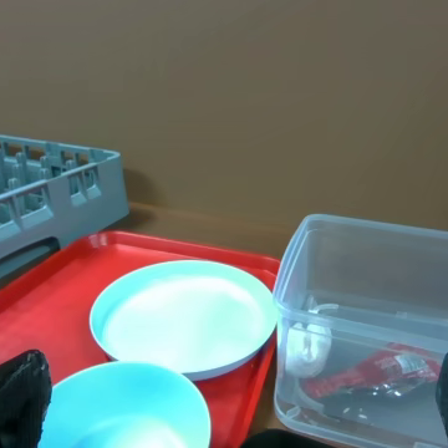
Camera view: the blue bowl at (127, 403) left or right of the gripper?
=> Looks like left.
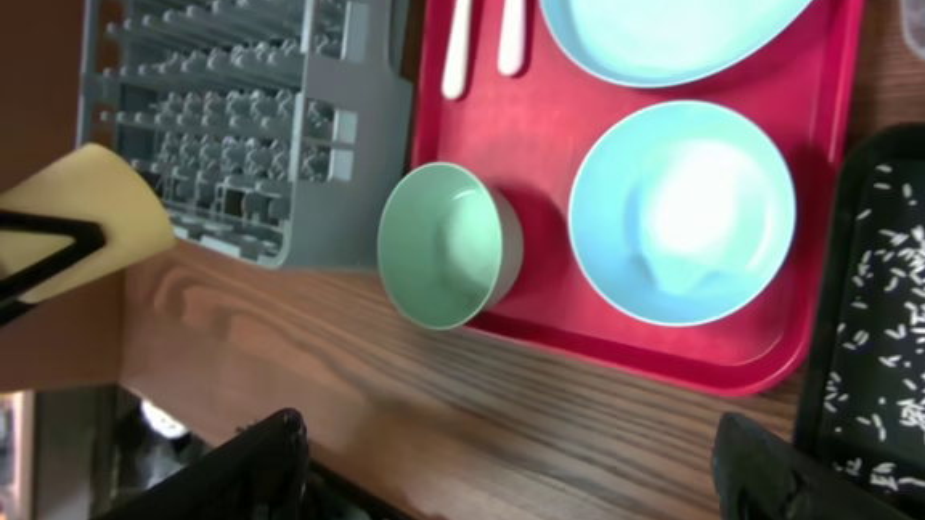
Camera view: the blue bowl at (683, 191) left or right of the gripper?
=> Looks like right.
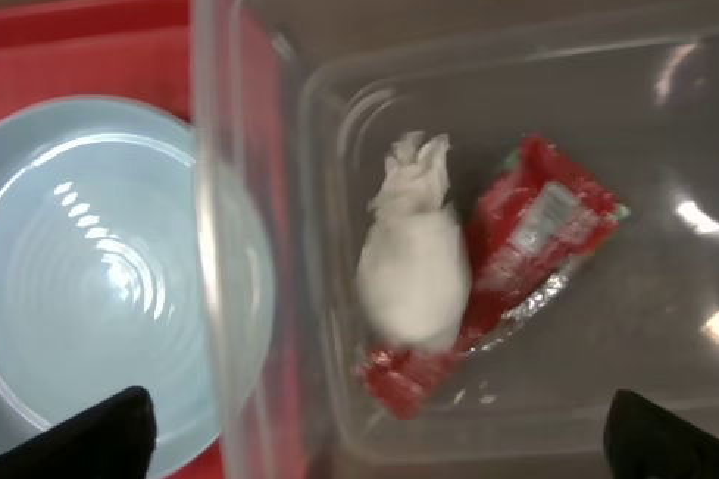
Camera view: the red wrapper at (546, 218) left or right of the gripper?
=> Looks like right.
